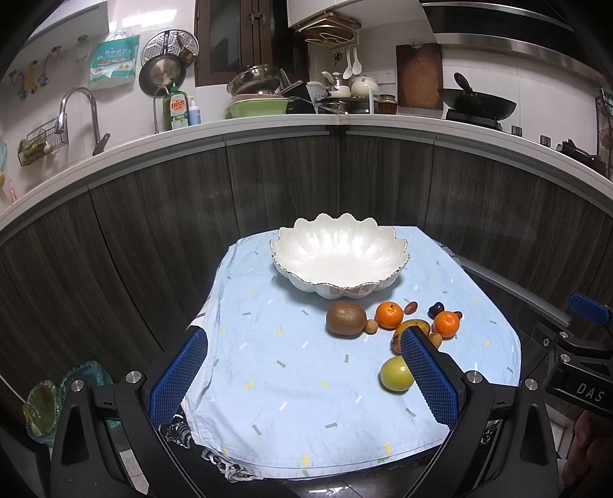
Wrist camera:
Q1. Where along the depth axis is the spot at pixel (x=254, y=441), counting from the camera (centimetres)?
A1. 21.0 centimetres

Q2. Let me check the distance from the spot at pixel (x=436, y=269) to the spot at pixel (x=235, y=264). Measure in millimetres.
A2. 466 millimetres

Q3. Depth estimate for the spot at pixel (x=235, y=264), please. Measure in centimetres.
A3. 53.2 centimetres

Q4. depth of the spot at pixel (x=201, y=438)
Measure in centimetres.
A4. 20.4 centimetres

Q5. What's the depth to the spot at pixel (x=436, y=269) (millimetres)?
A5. 476 millimetres

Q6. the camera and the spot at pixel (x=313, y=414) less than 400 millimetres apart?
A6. yes

